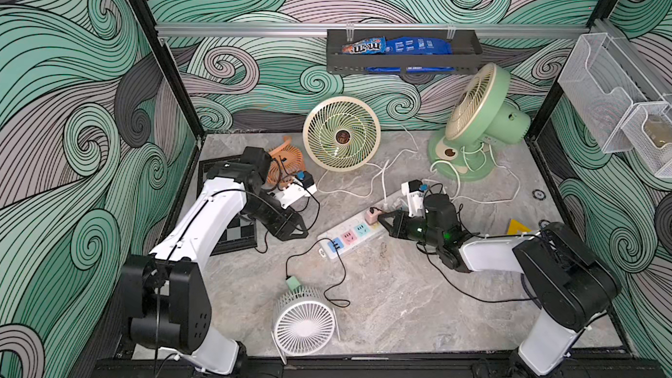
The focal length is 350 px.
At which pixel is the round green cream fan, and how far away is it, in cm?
(340, 133), 103.4 cm
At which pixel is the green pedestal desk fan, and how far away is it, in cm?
(483, 114), 87.1 cm
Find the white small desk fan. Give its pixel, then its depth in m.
(305, 325), 0.734 m
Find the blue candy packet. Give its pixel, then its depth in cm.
(395, 46), 94.3 cm
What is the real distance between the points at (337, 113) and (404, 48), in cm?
25.6
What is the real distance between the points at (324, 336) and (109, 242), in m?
0.54
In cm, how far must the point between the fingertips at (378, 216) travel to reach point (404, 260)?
13.7
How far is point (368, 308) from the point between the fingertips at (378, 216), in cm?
22.5
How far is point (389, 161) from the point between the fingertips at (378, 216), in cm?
26.5
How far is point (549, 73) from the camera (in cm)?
109.5
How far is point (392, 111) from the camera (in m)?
1.23
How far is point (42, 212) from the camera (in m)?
0.64
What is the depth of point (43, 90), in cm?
64.4
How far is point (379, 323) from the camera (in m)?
0.83
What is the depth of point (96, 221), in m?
0.78
